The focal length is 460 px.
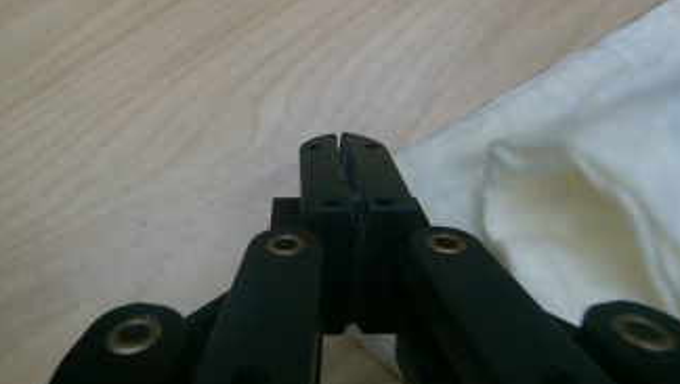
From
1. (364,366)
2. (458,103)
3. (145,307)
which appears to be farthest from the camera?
(458,103)

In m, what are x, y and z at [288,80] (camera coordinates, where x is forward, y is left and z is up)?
(0.127, 0.015, 0.031)

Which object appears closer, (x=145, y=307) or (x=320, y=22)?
(x=145, y=307)

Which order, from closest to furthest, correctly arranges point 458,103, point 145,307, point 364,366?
point 145,307, point 364,366, point 458,103

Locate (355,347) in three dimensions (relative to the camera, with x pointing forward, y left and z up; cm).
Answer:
(9.9, -0.3, -3.3)

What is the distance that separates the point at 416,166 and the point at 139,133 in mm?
76

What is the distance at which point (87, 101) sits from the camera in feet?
0.417

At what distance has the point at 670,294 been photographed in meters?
0.105

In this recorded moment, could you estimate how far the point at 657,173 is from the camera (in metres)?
0.114

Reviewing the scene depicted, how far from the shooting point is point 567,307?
3.92 inches

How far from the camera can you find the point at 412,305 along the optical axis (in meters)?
0.081

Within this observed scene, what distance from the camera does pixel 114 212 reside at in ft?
0.379

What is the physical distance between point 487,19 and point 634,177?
5.6 cm

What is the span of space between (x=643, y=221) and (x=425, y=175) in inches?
1.96

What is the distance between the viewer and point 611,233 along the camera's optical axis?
10.9 centimetres

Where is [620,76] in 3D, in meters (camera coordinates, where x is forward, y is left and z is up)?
(0.123, -0.073, 0.030)

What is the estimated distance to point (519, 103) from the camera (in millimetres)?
122

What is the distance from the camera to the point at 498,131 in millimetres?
119

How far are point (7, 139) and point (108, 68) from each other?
0.035 metres

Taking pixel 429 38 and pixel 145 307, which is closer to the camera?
pixel 145 307

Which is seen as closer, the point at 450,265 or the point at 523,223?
the point at 450,265

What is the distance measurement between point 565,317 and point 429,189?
4.0cm
